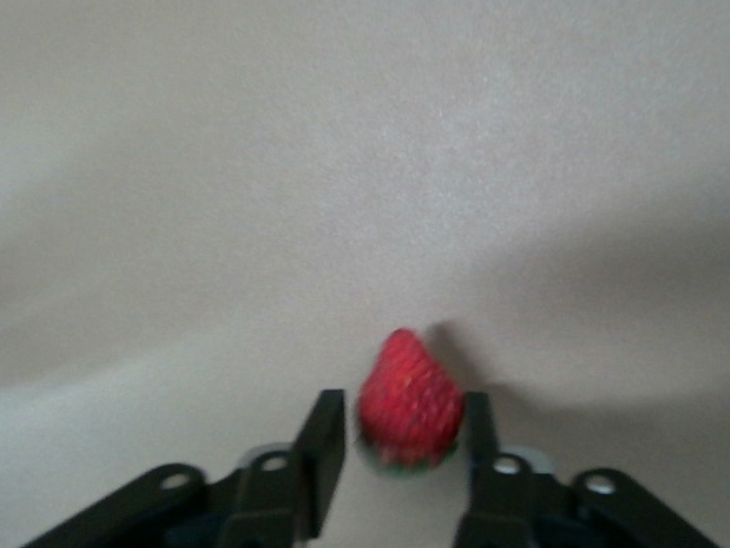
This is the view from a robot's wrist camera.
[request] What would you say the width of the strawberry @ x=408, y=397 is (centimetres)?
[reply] 2.9
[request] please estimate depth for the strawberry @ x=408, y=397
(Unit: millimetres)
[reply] 143
